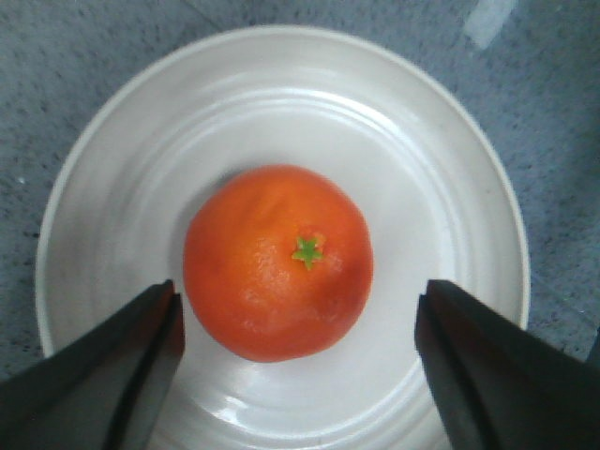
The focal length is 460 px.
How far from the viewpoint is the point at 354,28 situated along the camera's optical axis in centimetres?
23.1

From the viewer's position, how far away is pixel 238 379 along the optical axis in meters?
0.195

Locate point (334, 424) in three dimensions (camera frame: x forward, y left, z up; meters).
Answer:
(0.200, -0.014, -0.095)

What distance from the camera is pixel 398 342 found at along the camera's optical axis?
21.2 cm

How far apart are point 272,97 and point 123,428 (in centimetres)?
15.2

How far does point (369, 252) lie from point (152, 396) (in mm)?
92

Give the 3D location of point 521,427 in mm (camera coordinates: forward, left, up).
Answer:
(74, -35, -36)

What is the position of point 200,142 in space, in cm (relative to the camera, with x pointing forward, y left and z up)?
(20.4, 4.5, 2.7)

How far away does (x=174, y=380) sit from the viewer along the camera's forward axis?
0.620 ft

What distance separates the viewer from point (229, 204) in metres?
0.155

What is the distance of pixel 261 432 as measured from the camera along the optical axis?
0.193 m

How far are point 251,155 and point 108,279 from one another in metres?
0.080

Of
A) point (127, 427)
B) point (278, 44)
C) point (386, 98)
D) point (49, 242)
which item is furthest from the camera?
point (386, 98)

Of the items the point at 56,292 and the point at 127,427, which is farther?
the point at 56,292

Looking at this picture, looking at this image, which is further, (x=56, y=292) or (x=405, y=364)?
(x=405, y=364)

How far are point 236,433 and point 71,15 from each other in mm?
191

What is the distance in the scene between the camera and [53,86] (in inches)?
7.67

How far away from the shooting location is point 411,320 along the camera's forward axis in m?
0.216

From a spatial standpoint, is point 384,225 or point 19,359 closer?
point 19,359

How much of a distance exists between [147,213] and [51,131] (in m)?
0.051

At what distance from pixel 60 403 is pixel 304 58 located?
0.166 m

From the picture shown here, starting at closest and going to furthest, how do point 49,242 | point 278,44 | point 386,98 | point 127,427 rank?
1. point 127,427
2. point 49,242
3. point 278,44
4. point 386,98

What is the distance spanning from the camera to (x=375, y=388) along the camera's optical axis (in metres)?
0.206
